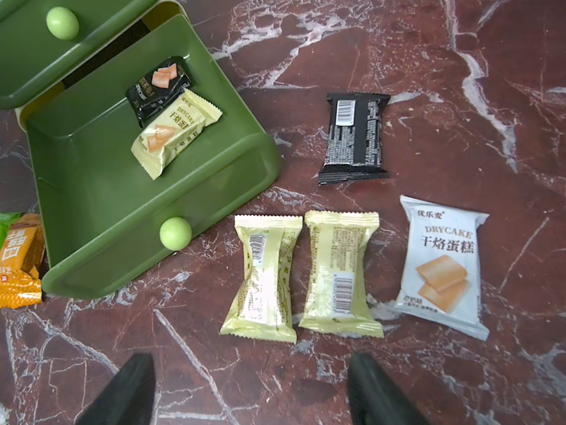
Estimate depth: the spot at (550, 175). I need it in cm. Reply in plain English.
Answer: 24.8 centimetres, roughly.
Could you estimate how far the spot at (432, 48) is from the camera (cm)? Reply in plain English.
Answer: It's 30.4 centimetres away.
Which is further off, the spot at (216, 6) or the spot at (75, 388)? Reply in plain English.
Answer: My answer is the spot at (216, 6).
